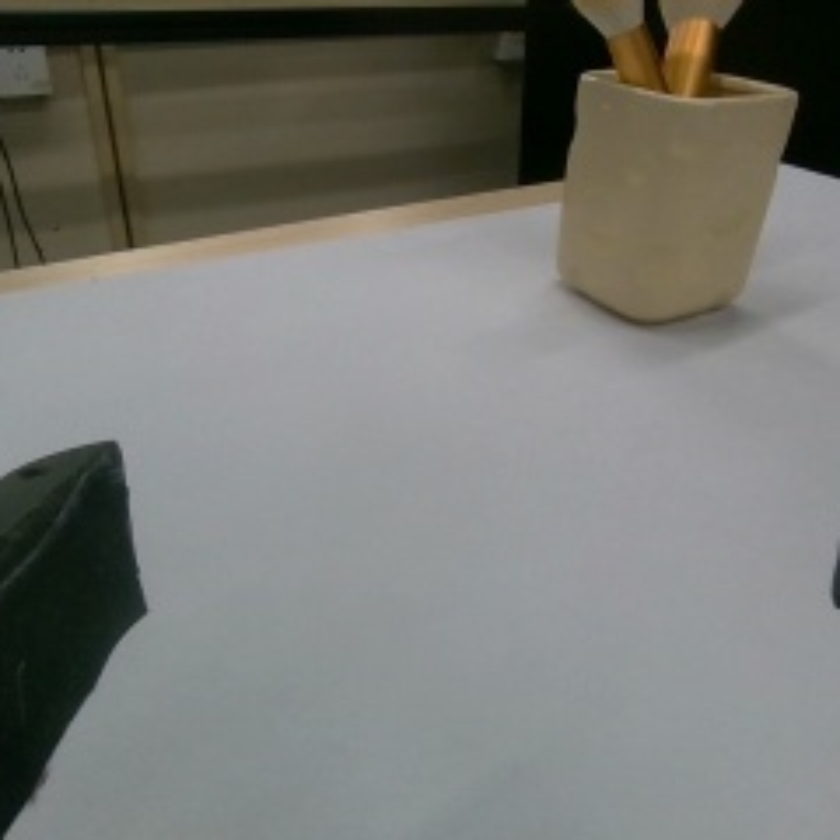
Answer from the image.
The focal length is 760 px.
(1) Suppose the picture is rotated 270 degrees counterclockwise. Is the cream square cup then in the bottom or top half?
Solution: Bottom
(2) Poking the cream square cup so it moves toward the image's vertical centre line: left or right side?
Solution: Right
